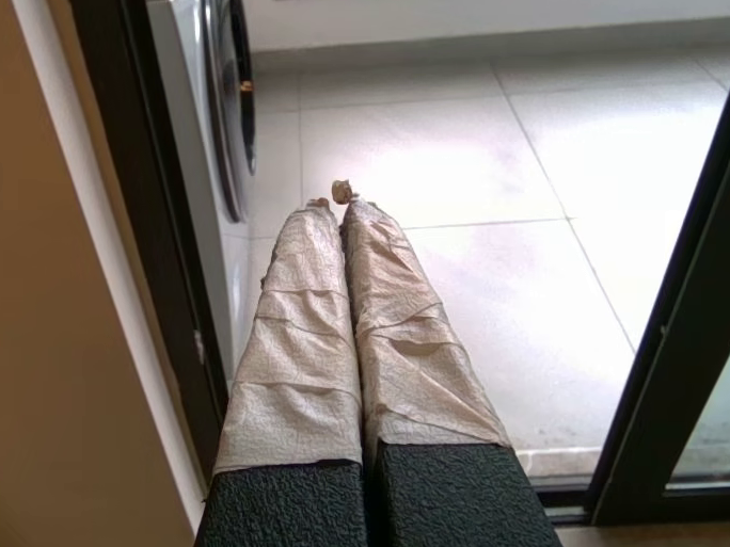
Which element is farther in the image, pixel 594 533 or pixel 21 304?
pixel 594 533

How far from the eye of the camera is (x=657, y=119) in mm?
2008

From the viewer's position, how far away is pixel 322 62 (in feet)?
7.35

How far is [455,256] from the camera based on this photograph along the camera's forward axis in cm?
156.8

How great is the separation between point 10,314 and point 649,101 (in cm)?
195.6

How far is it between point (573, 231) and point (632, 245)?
0.12 metres

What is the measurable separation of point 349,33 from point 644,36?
0.96 meters

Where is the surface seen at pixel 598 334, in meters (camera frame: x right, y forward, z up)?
(0.448, 1.419, -0.120)

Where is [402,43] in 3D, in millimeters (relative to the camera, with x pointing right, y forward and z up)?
(113, 2235, 738)

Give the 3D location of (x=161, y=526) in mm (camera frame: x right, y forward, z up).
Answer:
(-252, 829, -313)

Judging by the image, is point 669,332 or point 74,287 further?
point 669,332

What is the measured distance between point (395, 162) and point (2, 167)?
55.71 inches

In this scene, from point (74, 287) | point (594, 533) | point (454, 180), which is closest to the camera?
point (74, 287)

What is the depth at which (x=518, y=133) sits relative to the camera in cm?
193.7

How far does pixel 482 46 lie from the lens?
89.60 inches

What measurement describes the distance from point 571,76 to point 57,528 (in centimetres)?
192.0

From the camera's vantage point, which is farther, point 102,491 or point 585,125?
point 585,125

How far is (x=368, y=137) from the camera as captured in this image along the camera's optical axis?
192.1cm

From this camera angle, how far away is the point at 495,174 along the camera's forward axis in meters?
1.80

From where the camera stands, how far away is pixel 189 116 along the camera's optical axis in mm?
901

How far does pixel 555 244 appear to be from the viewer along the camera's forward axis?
1.61m

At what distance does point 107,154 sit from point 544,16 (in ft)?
6.50

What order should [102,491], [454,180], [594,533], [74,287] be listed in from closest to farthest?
1. [74,287]
2. [102,491]
3. [594,533]
4. [454,180]
